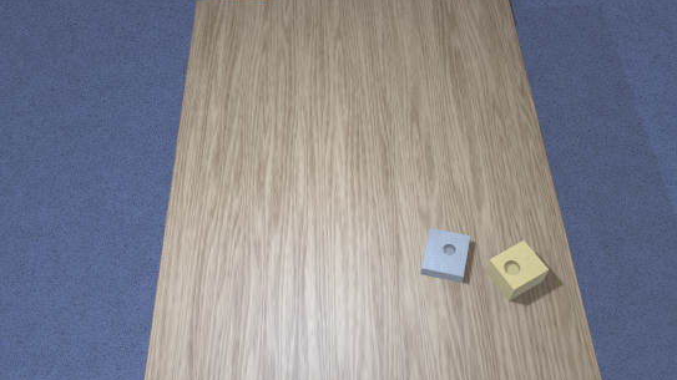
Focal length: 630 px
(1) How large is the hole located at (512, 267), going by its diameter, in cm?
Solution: 2.6 cm
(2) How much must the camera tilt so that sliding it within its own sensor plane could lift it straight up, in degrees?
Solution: 56°
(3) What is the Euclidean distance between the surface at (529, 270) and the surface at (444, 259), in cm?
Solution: 13.1 cm
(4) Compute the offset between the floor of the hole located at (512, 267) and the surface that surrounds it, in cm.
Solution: 1.0 cm
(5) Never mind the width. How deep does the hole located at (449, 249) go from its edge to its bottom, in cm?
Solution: 1.1 cm
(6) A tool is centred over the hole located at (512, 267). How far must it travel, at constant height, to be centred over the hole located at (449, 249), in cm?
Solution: 10.1 cm
